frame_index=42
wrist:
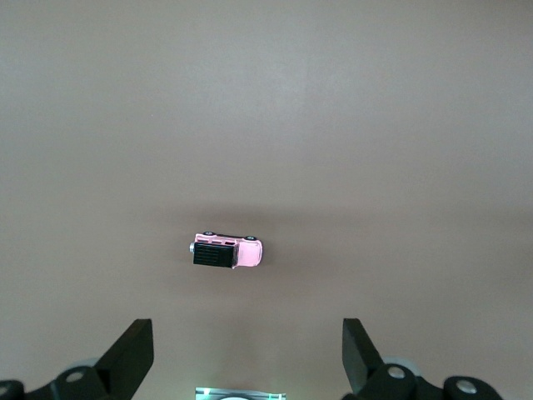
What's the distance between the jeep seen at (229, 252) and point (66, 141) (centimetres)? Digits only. 36.5
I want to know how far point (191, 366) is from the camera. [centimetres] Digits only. 68.7
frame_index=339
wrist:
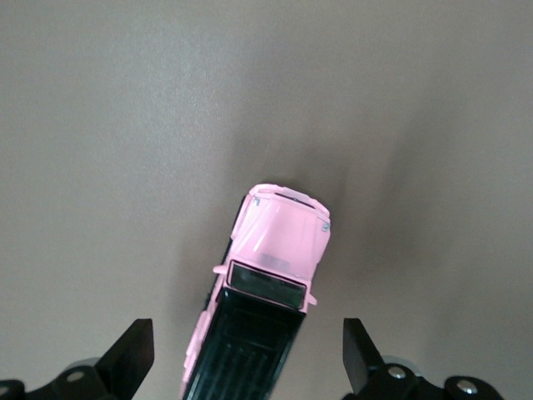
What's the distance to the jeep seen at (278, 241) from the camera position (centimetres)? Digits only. 16.9
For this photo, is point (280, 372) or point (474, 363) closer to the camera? point (280, 372)
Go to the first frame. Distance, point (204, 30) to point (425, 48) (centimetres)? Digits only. 37.9
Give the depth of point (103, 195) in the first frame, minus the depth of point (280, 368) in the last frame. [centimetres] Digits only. 45.0
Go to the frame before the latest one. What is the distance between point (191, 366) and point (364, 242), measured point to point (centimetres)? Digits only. 44.9
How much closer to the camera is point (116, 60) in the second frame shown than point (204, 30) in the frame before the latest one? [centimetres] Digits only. 36.7
